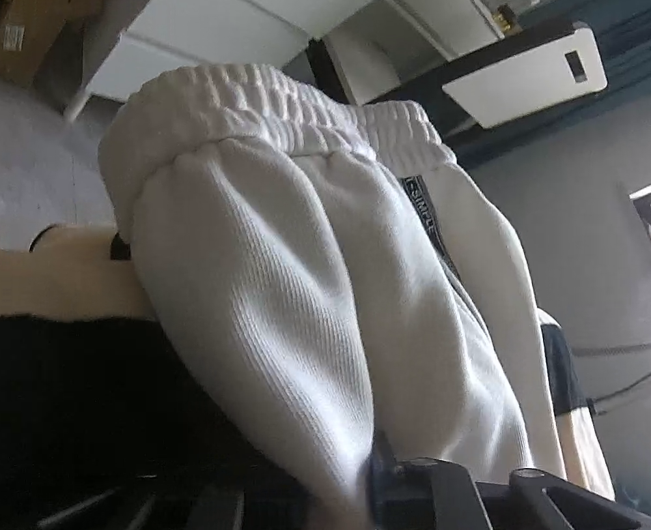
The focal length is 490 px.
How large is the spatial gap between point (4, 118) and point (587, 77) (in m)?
1.269

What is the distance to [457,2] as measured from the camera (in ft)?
3.042

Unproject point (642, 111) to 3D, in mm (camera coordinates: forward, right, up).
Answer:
(1361, 1083, 571)

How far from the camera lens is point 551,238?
1.515 meters

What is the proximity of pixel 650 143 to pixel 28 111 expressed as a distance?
1790 mm

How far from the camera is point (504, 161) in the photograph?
1.626 metres

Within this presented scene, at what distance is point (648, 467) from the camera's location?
3.975 ft

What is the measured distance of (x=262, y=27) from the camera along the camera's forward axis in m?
0.866

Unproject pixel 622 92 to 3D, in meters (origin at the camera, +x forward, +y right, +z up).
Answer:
(1.363, 1.001, 0.624)

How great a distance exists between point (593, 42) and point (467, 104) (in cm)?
34.1

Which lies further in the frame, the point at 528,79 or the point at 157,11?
the point at 528,79

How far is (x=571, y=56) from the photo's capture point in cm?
88.5

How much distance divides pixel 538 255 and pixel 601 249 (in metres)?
0.223

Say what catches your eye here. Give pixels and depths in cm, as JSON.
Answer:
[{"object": "cardboard box", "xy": [35, 7], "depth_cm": 70.4}, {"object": "white desk", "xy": [269, 0], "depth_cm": 80.6}]

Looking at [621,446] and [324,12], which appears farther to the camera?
[621,446]

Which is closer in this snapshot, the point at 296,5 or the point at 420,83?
the point at 296,5

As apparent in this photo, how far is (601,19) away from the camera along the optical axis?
1.358 meters

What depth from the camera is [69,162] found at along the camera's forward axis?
86.0 centimetres
